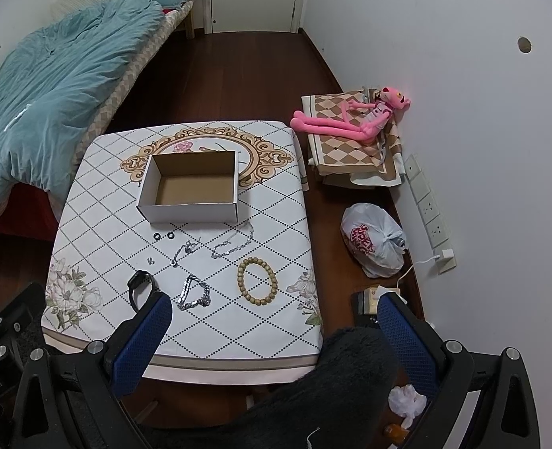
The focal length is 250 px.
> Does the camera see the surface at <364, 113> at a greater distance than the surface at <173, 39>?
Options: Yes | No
No
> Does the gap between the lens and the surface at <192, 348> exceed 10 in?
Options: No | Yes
Yes
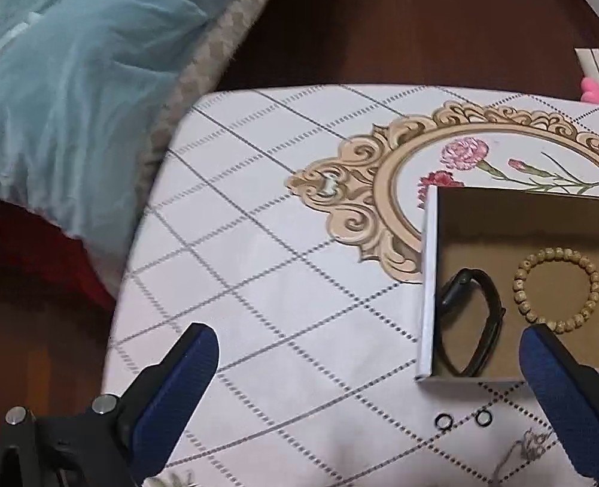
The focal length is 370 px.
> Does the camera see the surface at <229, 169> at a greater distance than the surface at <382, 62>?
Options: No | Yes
No
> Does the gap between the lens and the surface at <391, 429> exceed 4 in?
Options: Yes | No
Yes
